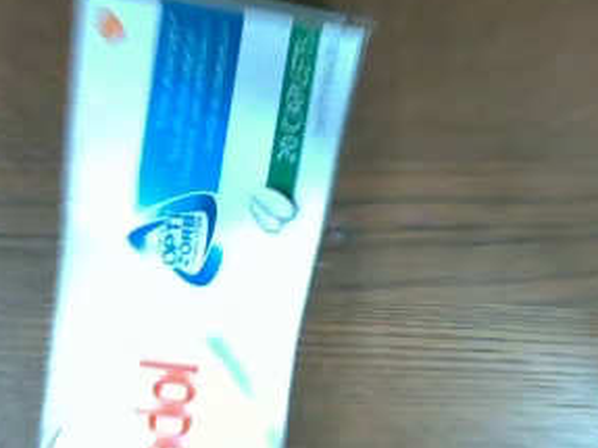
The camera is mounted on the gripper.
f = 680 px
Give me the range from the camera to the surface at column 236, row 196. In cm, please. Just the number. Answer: 12.4
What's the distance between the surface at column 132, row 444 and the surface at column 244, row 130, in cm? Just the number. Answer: 6.7
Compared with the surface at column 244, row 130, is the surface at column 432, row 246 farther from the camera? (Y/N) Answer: Y
